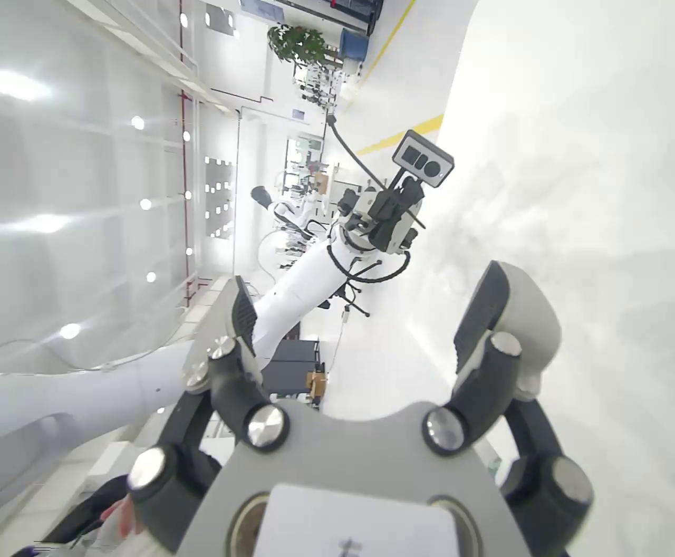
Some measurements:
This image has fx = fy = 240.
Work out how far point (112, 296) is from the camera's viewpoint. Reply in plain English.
The camera is 426 cm from point (112, 296).
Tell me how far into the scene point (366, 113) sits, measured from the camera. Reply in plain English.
403 cm from the camera.
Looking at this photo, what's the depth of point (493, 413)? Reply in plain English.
I'd estimate 6 cm.
